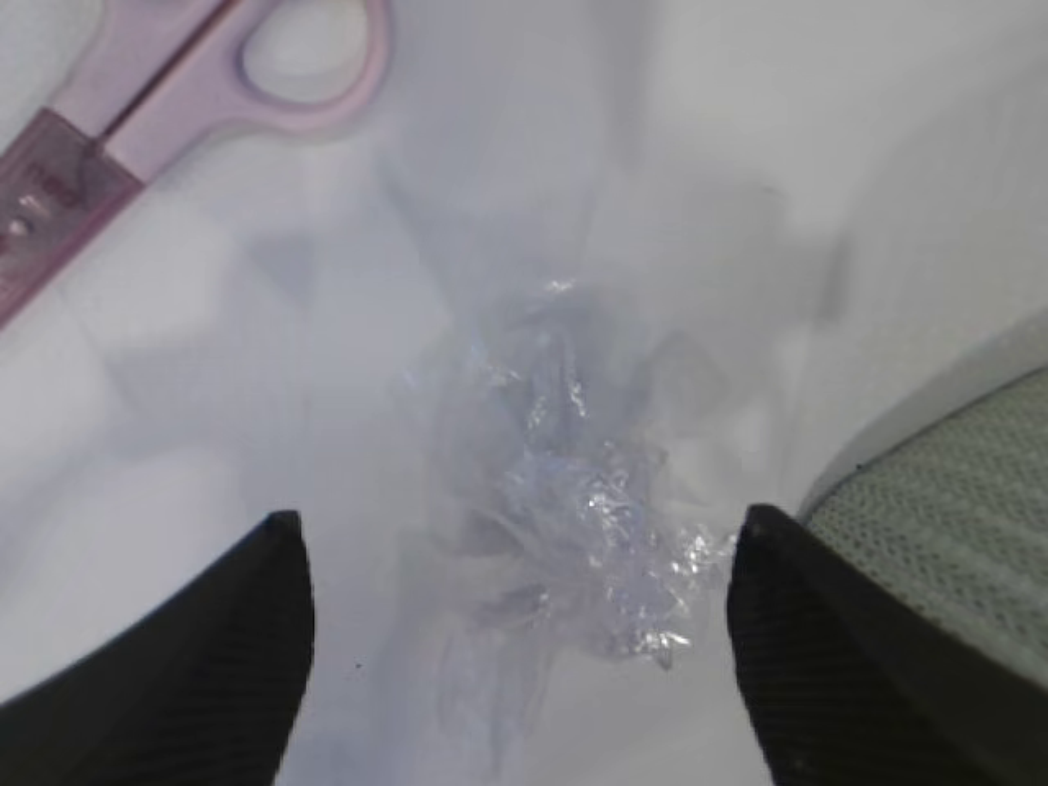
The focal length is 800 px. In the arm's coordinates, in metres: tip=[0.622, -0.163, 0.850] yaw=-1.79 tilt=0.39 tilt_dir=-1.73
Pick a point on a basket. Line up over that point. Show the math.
Basket: pixel (952, 539)
Spot straight below the gripper: (411, 385)
Gap right in the picture ~ 0.107 m
Gap up in the picture ~ -0.036 m
Picture right, in the arm's axes = (cos(yaw), sin(yaw)) = (cos(-1.79), sin(-1.79)) = (-0.217, -0.976)
Picture up, in the arm's axes = (-sin(yaw), cos(yaw)) = (0.976, -0.217)
Move = gap right * picture right + gap up * picture up = 0.107 * (-0.217, -0.976) + (-0.036) * (0.976, -0.217) = (-0.058, -0.097) m
New position = tip + move = (0.622, -0.163) + (-0.058, -0.097) = (0.564, -0.260) m
Distance to move = sqrt((-0.058)**2 + (-0.097)**2) = 0.113 m
Lined up already (within 0.02 m)? 0.113 >= 0.02, so no
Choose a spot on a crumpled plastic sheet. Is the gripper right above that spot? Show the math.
Crumpled plastic sheet: pixel (564, 490)
Spot straight below the gripper: (411, 385)
Gap right in the picture ~ 0.034 m
Gap up in the picture ~ -0.031 m
Picture right, in the arm's axes = (cos(yaw), sin(yaw)) = (cos(-1.79), sin(-1.79)) = (-0.217, -0.976)
Picture up, in the arm's axes = (-sin(yaw), cos(yaw)) = (0.976, -0.217)
Move = gap right * picture right + gap up * picture up = 0.034 * (-0.217, -0.976) + (-0.031) * (0.976, -0.217) = (-0.038, -0.026) m
New position = tip + move = (0.622, -0.163) + (-0.038, -0.026) = (0.584, -0.189) m
Distance to move = sqrt((-0.038)**2 + (-0.026)**2) = 0.046 m
Lined up (within 0.02 m)? 0.046 >= 0.02, so no
